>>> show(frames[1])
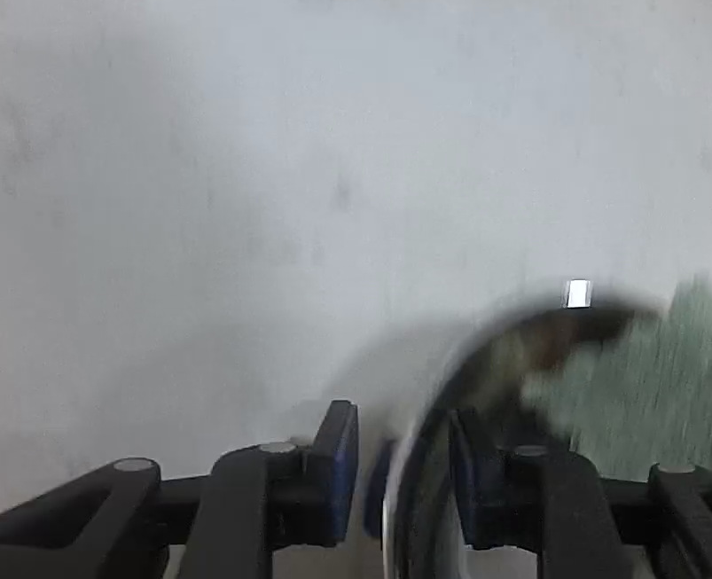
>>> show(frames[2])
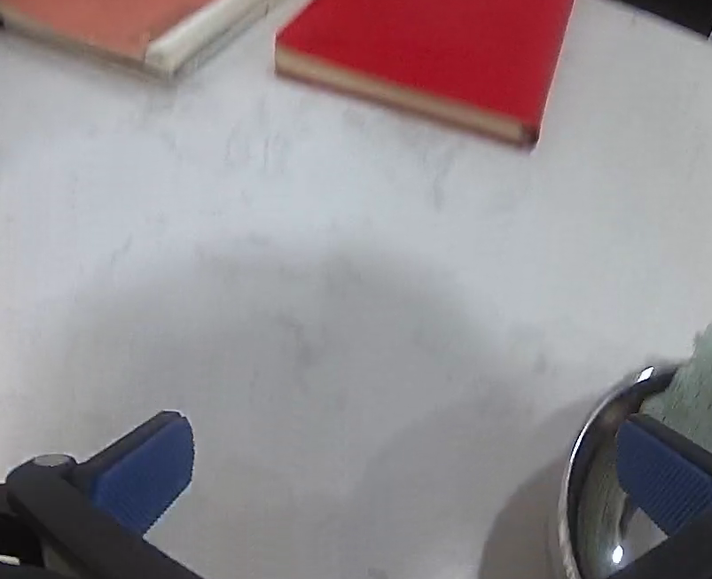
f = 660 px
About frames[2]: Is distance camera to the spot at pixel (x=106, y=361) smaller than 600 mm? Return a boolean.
True
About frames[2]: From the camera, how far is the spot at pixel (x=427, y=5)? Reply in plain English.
Along the camera's viewing axis, the spot at pixel (x=427, y=5) is 451 mm out.
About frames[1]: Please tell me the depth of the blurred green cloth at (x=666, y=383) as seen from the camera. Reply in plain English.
The depth at the blurred green cloth at (x=666, y=383) is 158 mm.
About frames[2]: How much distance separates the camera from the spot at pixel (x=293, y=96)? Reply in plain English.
The image puts the spot at pixel (x=293, y=96) at a depth of 412 mm.
